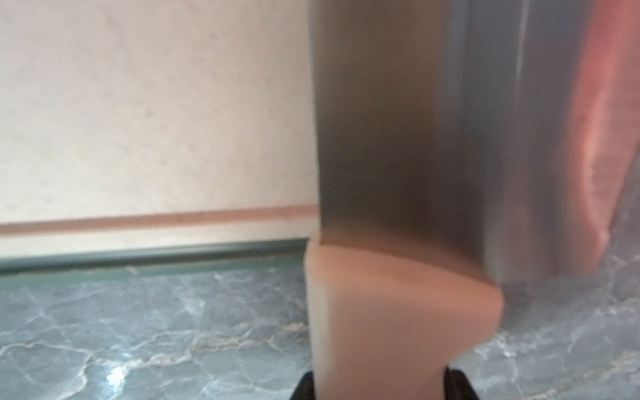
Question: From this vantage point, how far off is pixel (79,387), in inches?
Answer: 4.6 inches

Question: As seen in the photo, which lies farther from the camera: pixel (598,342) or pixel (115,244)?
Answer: pixel (598,342)

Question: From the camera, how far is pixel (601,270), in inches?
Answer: 3.5 inches

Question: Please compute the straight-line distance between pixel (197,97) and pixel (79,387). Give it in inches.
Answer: 3.7 inches

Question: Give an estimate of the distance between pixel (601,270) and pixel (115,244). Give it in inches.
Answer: 4.6 inches

